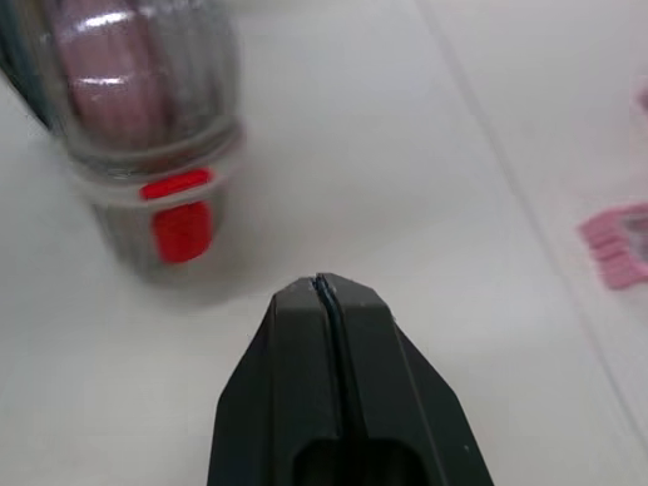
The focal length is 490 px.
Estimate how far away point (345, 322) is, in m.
0.07
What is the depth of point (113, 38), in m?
0.10
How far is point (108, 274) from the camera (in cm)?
17.9
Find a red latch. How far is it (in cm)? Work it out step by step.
Location: (173, 213)
Endpoints: (156, 241), (212, 224)
Apparent size = √((212 − 156)² + (241 − 224)²) = 59 px
Actual size ≈ 1.7 cm
Depth = focal length × actual size / apparent size = 490 × 1.7 / 59 = 14.1 cm
